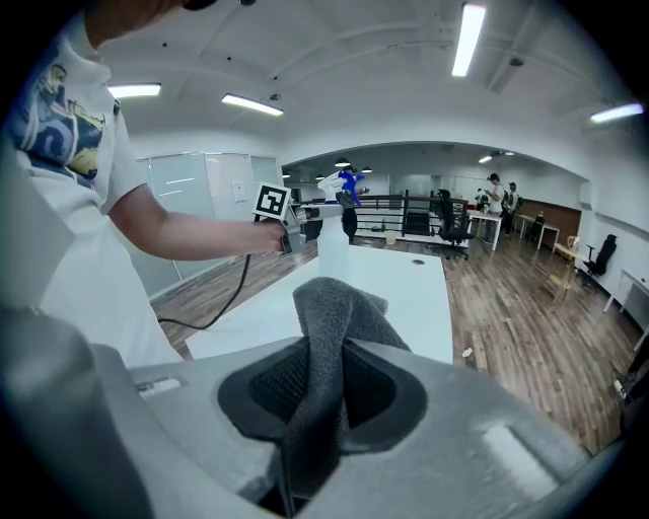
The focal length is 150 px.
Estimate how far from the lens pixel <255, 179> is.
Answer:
10.7 ft
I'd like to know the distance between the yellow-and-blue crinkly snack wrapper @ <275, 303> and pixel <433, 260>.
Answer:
No yellow-and-blue crinkly snack wrapper visible
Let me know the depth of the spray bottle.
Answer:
1.2 ft
